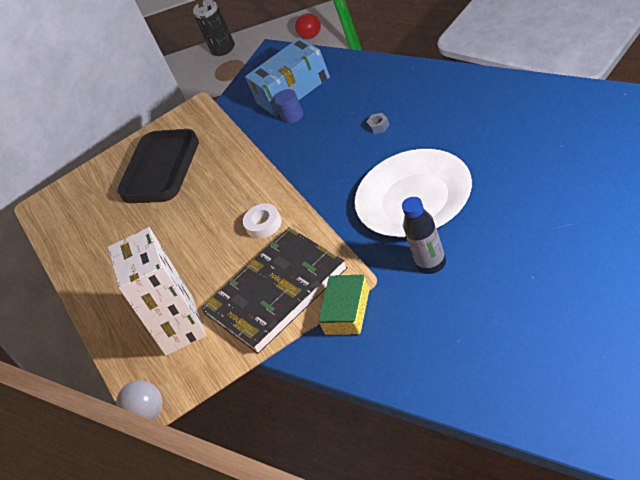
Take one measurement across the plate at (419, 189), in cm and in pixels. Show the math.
True size ≈ 18.9 cm
Edge pixels: (355, 206), (470, 176)
Size in pixels = sqrt((470 - 355)^2 + (206 - 176)^2) = 119 px
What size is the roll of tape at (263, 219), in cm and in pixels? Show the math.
True size ≈ 5.9 cm
Edge pixels: (246, 228), (278, 212)
Size in pixels = sqrt((278 - 246)^2 + (228 - 212)^2) = 36 px
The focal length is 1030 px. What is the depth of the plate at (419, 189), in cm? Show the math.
Depth = focal length * true size / size in pixels = 1030 * 18.9 / 119 = 163.6 cm
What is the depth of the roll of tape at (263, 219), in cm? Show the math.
Depth = focal length * true size / size in pixels = 1030 * 5.9 / 36 = 168.8 cm
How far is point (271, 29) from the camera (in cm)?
302.0
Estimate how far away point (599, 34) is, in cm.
236.0
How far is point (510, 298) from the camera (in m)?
1.478
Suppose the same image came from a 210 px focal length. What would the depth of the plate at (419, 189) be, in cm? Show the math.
Depth = focal length * true size / size in pixels = 210 * 18.9 / 119 = 33.4 cm
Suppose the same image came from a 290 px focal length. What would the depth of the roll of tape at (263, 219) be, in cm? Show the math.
Depth = focal length * true size / size in pixels = 290 * 5.9 / 36 = 47.5 cm
